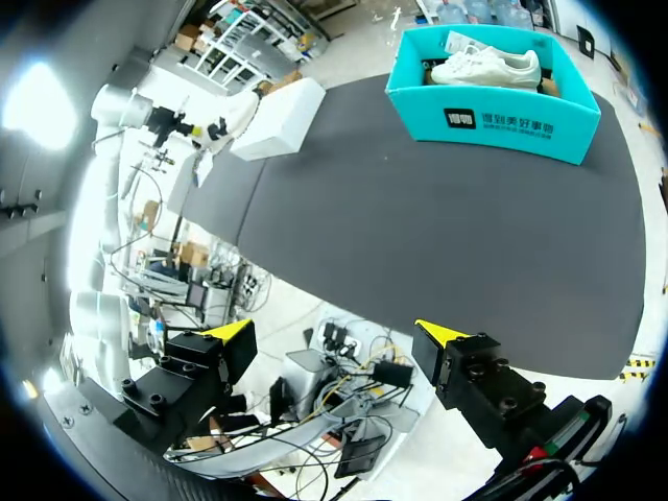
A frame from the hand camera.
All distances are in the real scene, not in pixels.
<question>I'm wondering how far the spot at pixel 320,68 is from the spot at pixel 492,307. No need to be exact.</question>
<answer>Just about 132 inches.</answer>
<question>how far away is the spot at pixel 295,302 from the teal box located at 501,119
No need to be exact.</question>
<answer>Close to 62 inches.</answer>
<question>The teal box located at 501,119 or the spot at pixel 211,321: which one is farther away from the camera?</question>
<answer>I think the spot at pixel 211,321.</answer>
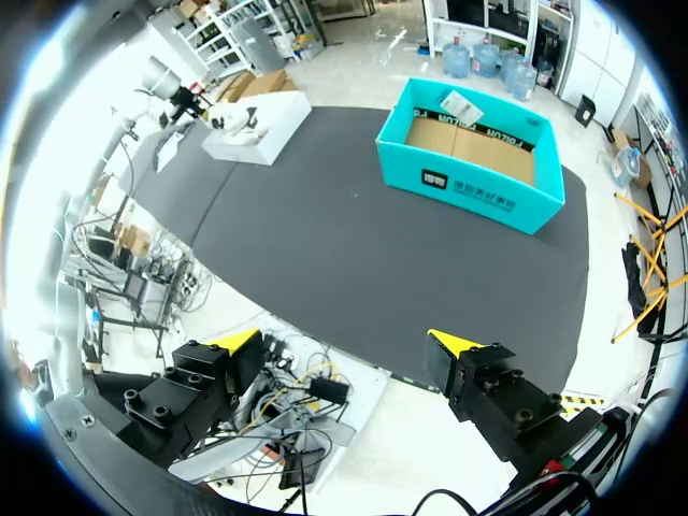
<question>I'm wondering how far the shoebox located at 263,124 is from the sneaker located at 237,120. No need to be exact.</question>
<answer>Just about 5 inches.</answer>
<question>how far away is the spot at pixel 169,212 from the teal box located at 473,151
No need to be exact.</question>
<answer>Close to 48 inches.</answer>
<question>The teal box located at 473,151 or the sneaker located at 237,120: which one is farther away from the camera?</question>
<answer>I think the sneaker.</answer>
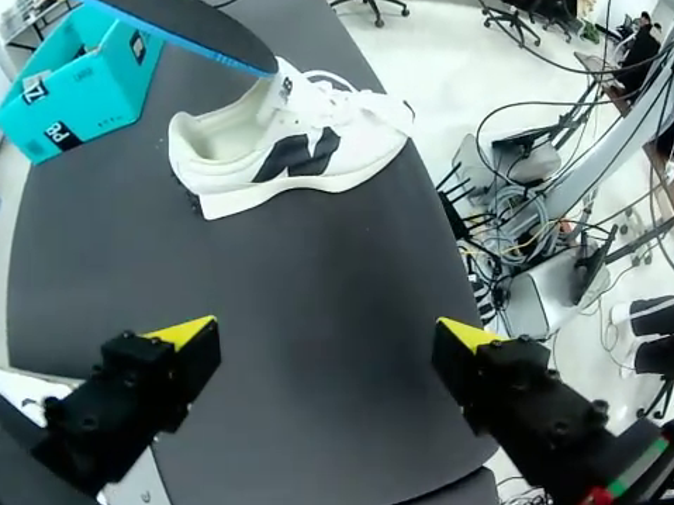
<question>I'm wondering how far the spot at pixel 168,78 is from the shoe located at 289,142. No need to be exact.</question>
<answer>Just about 14 inches.</answer>
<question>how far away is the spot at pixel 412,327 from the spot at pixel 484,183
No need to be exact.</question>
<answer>Close to 34 inches.</answer>
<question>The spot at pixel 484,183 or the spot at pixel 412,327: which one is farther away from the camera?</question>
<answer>I think the spot at pixel 484,183.</answer>
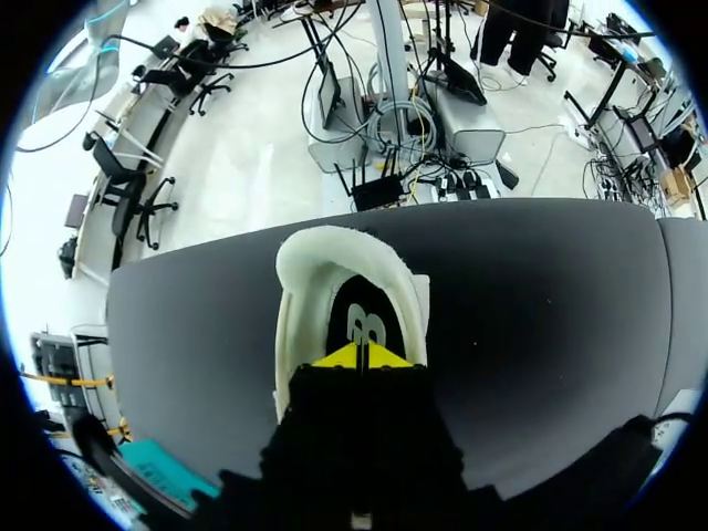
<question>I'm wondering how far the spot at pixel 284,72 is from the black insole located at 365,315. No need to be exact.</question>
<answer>Just about 94 inches.</answer>
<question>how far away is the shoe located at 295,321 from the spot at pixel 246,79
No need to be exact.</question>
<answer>Close to 110 inches.</answer>
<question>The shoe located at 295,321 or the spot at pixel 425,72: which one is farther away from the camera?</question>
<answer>I think the spot at pixel 425,72.</answer>
